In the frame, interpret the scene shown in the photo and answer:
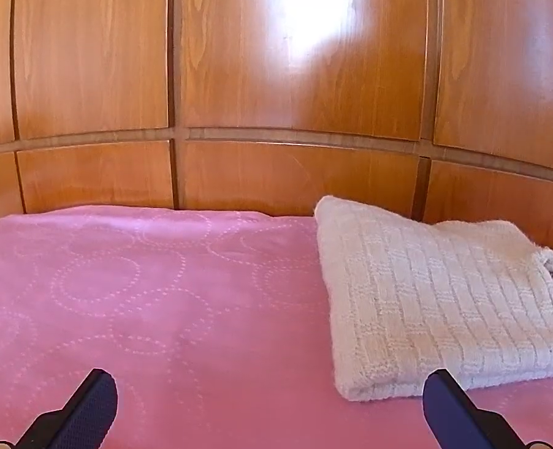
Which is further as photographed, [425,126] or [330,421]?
[425,126]

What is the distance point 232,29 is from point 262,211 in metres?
0.288

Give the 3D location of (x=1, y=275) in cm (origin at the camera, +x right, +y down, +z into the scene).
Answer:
(-34.5, 5.4, 38.0)

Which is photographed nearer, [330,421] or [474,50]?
[330,421]

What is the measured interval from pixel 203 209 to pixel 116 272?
236 mm

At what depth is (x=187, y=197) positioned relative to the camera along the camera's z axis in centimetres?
61.4

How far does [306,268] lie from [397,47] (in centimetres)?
33.9

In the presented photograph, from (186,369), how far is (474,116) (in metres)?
0.503

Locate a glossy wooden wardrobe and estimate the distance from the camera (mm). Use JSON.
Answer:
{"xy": [301, 45], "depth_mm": 500}

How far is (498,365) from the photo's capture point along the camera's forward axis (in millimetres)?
237

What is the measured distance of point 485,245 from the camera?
355 millimetres

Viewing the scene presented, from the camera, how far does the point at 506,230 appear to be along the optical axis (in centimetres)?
39.3

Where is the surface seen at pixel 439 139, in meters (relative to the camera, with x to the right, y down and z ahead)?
(0.239, -0.130, 0.511)

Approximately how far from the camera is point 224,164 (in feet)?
1.912

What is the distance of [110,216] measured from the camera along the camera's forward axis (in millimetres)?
571

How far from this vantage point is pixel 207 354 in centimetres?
29.2

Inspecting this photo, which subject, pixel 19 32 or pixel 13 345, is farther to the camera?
pixel 19 32

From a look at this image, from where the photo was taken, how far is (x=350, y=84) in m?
0.510
